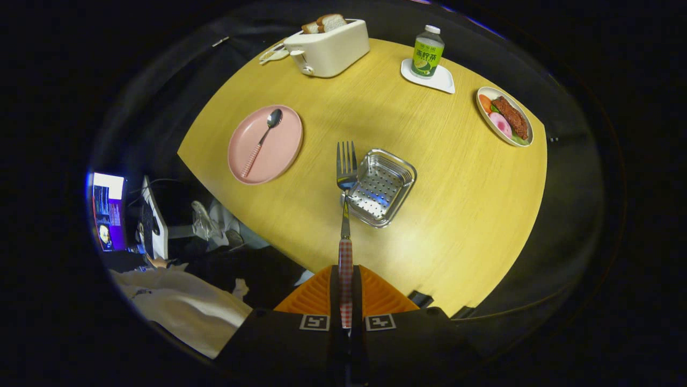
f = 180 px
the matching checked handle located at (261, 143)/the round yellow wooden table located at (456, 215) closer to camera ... round yellow wooden table
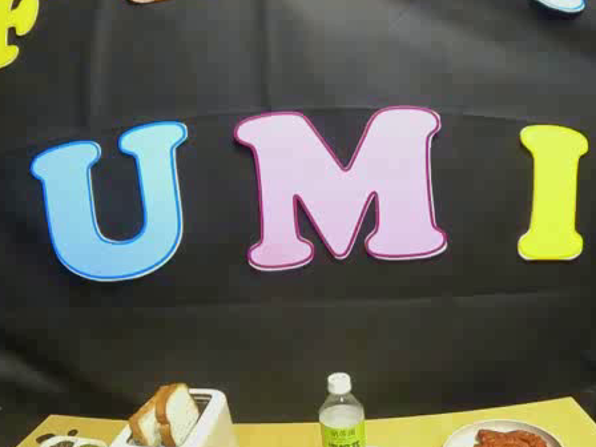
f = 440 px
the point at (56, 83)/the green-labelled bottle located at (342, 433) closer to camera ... green-labelled bottle located at (342, 433)
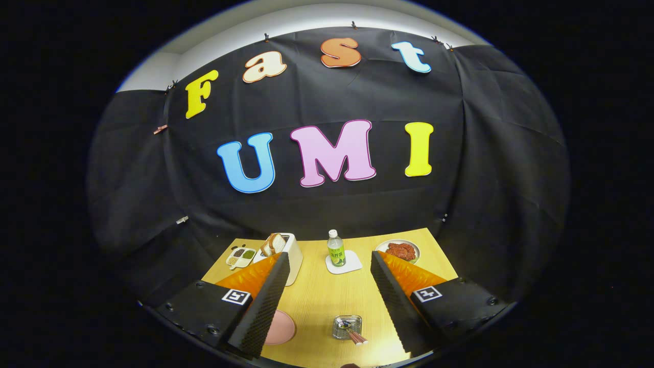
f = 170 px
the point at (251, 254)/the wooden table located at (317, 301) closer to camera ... wooden table located at (317, 301)
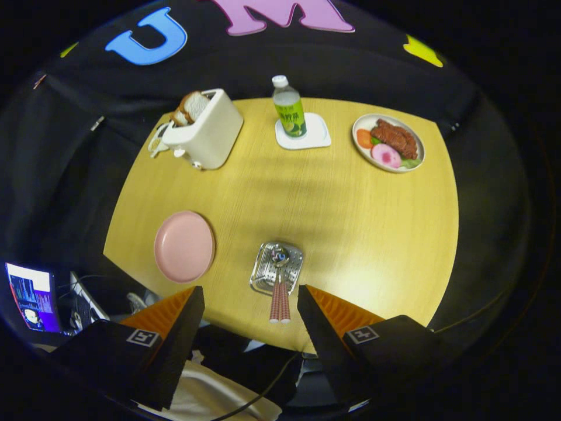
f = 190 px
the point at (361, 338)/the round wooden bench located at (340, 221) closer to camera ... point at (361, 338)
